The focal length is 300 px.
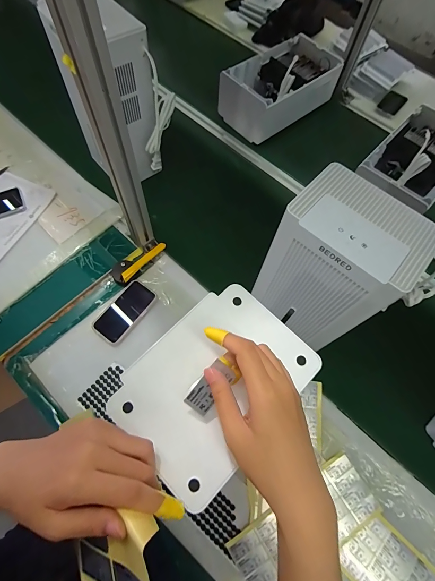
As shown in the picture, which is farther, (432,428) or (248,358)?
(432,428)

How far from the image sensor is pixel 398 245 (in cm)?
39.8

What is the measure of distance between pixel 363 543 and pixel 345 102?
1.240 m

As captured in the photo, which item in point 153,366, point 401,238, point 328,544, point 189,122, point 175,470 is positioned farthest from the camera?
point 189,122

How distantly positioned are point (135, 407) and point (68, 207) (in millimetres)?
683

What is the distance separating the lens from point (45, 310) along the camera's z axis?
0.693 metres

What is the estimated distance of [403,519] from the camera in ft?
1.828

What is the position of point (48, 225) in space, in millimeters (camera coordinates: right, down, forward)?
(-436, -168, 773)

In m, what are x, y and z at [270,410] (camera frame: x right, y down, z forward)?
(0.040, 0.090, 0.225)

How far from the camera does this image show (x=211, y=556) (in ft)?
1.710

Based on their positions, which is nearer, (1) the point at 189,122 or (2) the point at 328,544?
(2) the point at 328,544

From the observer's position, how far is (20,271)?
2.377 ft

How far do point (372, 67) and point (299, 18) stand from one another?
1.144 ft

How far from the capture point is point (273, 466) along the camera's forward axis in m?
0.217

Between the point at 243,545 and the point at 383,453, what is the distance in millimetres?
319

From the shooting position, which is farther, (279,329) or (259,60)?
(259,60)

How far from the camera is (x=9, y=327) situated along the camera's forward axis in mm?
676

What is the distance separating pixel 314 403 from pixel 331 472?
12.7cm

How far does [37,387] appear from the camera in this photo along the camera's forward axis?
636 mm

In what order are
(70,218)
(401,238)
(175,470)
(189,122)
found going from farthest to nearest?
1. (189,122)
2. (70,218)
3. (401,238)
4. (175,470)

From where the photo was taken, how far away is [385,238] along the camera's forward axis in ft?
1.317

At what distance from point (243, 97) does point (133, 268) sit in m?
0.593

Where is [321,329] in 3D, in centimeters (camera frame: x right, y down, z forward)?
(19.3, 7.2, 55.7)
